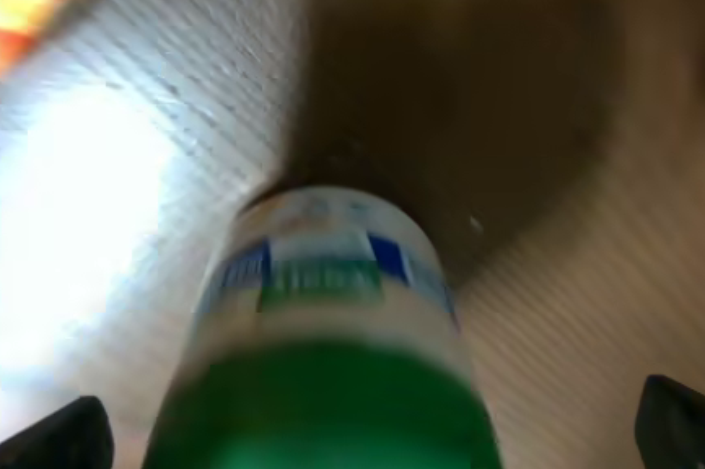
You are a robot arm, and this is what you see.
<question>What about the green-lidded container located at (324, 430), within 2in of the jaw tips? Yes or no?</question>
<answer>yes</answer>
